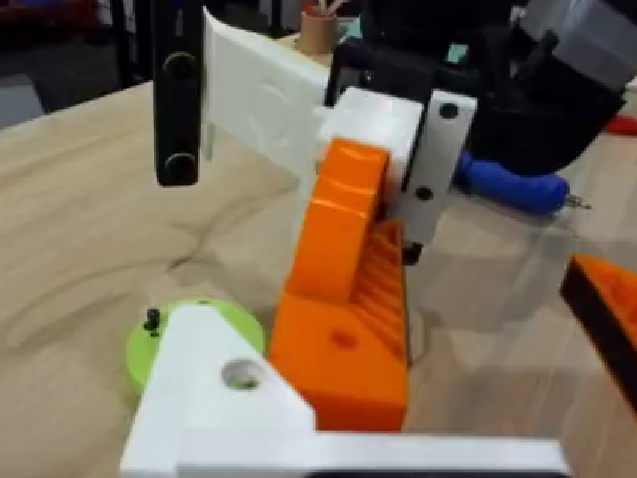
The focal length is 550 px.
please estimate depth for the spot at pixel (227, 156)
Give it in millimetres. about 591 mm
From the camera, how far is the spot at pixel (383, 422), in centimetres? about 9.0 cm
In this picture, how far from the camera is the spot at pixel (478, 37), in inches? about 11.7 in
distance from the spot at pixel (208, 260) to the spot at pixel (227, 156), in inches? about 7.2 in
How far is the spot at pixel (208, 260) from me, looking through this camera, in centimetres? about 44.4 cm
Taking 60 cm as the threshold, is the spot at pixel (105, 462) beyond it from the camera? nope
